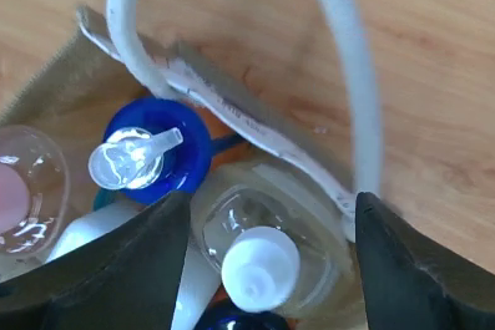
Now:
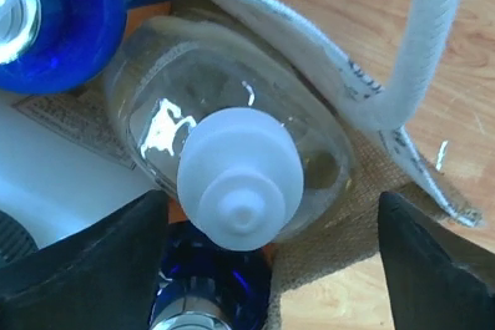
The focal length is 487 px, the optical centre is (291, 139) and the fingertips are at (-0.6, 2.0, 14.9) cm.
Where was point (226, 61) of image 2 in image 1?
[263, 197]
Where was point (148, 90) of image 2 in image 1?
[216, 211]
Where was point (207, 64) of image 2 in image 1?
[251, 198]
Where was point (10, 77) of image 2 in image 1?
[142, 195]
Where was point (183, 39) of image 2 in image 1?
[238, 182]
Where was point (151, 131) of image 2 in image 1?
[216, 237]
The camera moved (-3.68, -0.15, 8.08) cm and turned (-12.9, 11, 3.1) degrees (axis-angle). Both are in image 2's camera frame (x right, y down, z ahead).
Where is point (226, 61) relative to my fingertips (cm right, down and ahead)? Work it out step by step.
Match in image 1: (263, 197)
Lens distortion: small
Without the rotation = (263, 197) rotated by (12.9, -11, -3.1) degrees = (167, 91)
Shift in x = 167 − 226 = -59 px
Pixels from centre = 167 − 291 = -124 px
Depth = (focal length × move right − pixels from centre × move ahead) / shift = (487 × (-3.68) − (-124) × 8.08) / (-59) = (-1792.16 − (-1001.92)) / (-59) = -790.24 / (-59) = 13.4 cm
Right of the camera = (x − centre x) × depth / focal length = (226 − 291) × 13.4 / 487 = -1.8 cm
Down from the camera = (y − centre y) × depth / focal length = (61 − 139) × 13.4 / 487 = -2.1 cm
From the fingertips = (right, down, depth) − fingertips = (-1.8, -2.1, 13.4) − (-0.6, 2.0, 14.9) = (-1.2, -4.1, -1.5) cm
Between the fingers? no
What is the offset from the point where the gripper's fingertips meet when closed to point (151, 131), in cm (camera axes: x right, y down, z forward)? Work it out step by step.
Match in image 1: (216, 237)
Lens distortion: small
Without the rotation = (216, 237) rotated by (12.9, -11, -3.1) degrees = (121, 134)
Shift in x = 121 − 151 = -30 px
Pixels from centre = 121 − 291 = -170 px
Depth = (focal length × move right − pixels from centre × move ahead) / shift = (487 × (-3.68) − (-170) × 8.08) / (-30) = (-1792.16 − (-1373.6)) / (-30) = -418.56 / (-30) = 14.0 cm
Right of the camera = (x − centre x) × depth / focal length = (151 − 291) × 14.0 / 487 = -4.0 cm
Down from the camera = (y − centre y) × depth / focal length = (131 − 139) × 14.0 / 487 = -0.2 cm
From the fingertips = (right, down, depth) − fingertips = (-4.0, -0.2, 14.0) − (-0.6, 2.0, 14.9) = (-3.4, -2.2, -0.9) cm
Between the fingers? no
